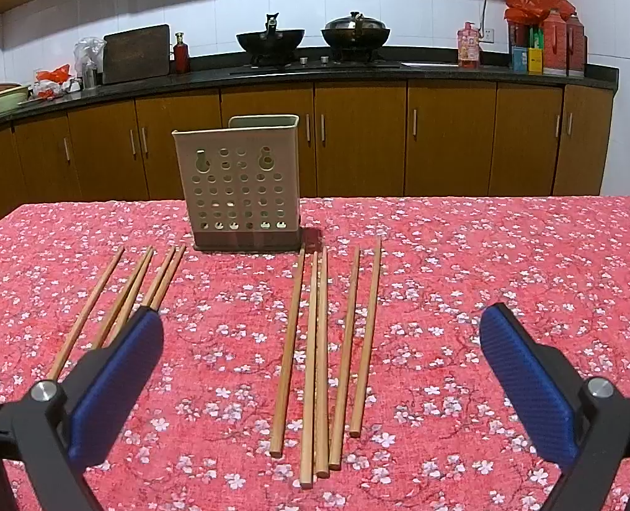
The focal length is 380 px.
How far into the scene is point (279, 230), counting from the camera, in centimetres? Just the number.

43.3

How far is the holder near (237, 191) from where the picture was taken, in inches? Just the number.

16.0

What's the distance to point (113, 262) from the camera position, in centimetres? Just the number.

41.4

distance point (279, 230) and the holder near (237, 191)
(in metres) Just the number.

0.065

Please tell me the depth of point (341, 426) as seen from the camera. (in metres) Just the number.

0.232

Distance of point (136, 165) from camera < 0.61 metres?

no

